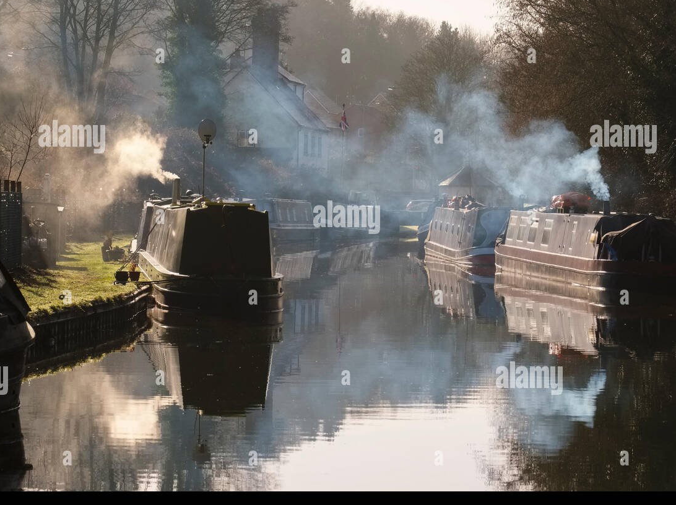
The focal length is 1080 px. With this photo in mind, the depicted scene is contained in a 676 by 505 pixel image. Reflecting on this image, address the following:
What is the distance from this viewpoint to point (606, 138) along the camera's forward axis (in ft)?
131

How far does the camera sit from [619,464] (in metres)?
9.79

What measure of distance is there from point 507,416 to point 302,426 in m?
2.36

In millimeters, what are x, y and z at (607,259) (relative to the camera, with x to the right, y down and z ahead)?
(6706, 177, 26855)

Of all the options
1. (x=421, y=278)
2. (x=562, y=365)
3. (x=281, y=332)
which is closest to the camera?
(x=562, y=365)

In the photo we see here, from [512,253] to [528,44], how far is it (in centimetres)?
1413

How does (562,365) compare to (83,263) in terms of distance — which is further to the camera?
(83,263)

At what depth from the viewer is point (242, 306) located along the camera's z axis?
20099mm

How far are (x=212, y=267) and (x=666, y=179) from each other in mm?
20269

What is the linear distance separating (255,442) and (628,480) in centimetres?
353

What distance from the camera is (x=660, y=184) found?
119 feet

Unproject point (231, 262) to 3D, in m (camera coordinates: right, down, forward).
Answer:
(-2.00, 0.18, 20.39)

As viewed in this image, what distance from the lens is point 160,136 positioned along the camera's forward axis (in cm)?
4948

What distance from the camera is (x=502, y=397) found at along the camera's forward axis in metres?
13.3

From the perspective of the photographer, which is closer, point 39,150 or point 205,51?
point 39,150

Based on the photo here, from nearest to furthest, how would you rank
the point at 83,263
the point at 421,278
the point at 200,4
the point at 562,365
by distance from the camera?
1. the point at 562,365
2. the point at 83,263
3. the point at 421,278
4. the point at 200,4

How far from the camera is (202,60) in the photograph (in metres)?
51.0

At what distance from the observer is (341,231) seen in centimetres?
6078

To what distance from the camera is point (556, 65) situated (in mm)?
40959

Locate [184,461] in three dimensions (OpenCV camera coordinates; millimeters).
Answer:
(-1370, 1866, 9654)

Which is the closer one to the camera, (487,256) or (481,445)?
(481,445)

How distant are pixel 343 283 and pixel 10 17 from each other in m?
22.8

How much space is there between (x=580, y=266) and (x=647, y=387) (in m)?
14.7
